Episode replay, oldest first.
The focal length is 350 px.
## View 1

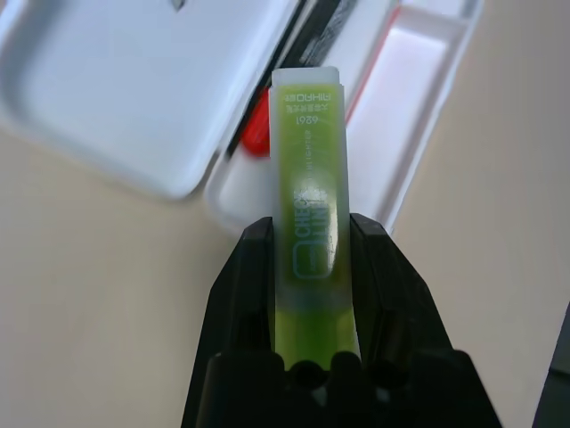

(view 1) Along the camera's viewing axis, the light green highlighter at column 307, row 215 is 11.0 cm out.
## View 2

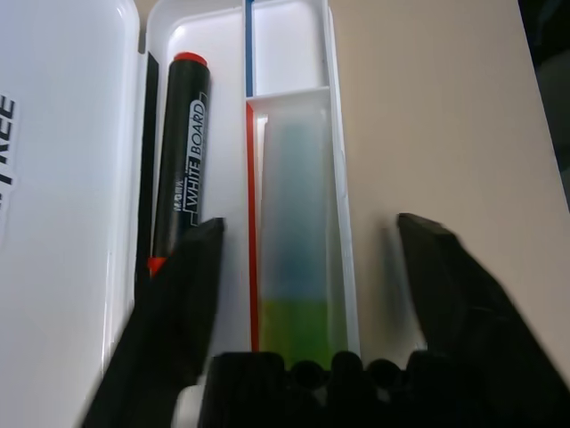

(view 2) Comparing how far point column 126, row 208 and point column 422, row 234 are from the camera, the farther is point column 126, row 208.
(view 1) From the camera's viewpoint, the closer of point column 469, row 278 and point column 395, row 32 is point column 469, row 278.
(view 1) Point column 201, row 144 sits 16.2 cm from the camera.
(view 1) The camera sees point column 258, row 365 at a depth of 6.2 cm.
